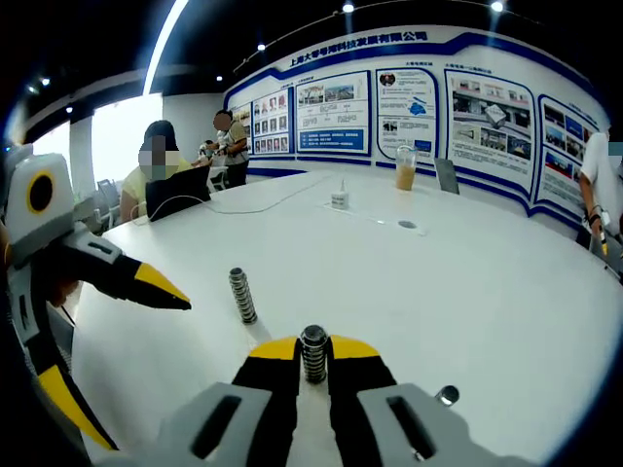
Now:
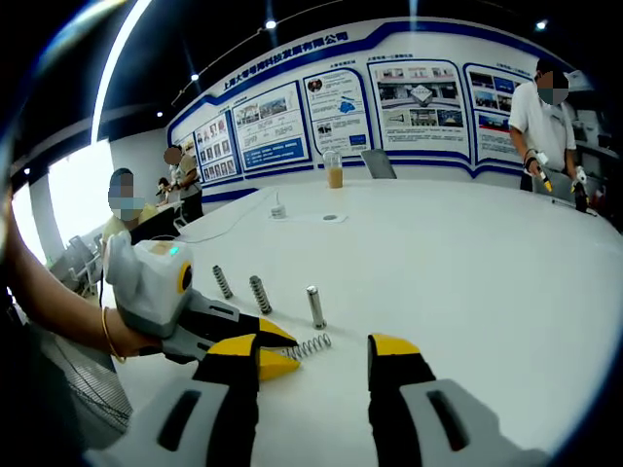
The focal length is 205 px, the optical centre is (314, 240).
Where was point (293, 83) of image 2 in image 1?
[364, 72]
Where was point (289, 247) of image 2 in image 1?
[354, 255]
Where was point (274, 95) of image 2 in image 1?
[343, 81]
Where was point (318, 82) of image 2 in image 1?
[391, 77]
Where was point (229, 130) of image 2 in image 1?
[289, 107]
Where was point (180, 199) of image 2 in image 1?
[224, 165]
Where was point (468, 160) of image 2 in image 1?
[528, 196]
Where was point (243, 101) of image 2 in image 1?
[309, 81]
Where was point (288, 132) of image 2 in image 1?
[351, 121]
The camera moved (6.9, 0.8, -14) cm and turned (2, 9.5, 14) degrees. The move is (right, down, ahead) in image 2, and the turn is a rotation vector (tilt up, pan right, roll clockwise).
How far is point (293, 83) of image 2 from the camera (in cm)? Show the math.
In image 1: (364, 72)
Lens distortion: too large to triangulate
Depth by eye ≈ 191.8 cm
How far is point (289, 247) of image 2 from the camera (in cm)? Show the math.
In image 1: (354, 255)
Lens distortion: small
Corrected for the turn = (354, 255) rotated by (-2, -9.5, -14) degrees = (323, 256)
Shift in x = 323 - 289 = 34 px
Pixels from centre = 323 - 314 = 9 px
Depth = (focal length × move right - pixels from centre × move ahead) / shift = (205 × 6.9 - 9 × (-14)) / 34 = (1414.5 - (-126)) / 34 = 1540.5 / 34 = 45.3 cm
